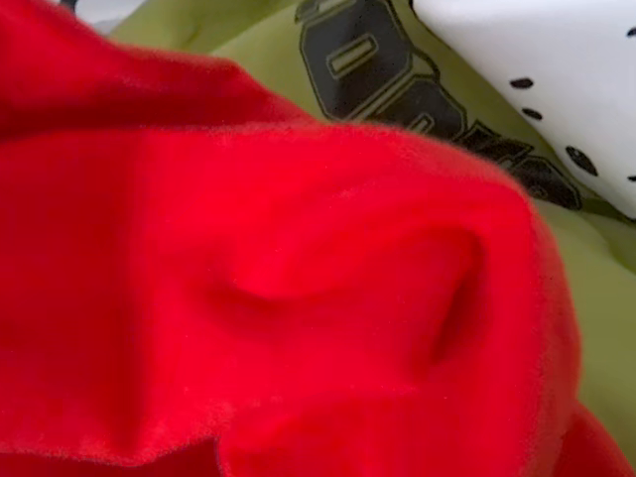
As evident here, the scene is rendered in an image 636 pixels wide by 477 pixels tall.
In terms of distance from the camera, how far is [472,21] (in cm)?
19.1

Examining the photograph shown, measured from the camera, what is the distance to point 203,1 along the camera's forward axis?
0.329 meters

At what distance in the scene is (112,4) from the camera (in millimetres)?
512

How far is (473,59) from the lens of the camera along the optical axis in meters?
0.197

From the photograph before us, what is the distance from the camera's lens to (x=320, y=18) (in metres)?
0.221
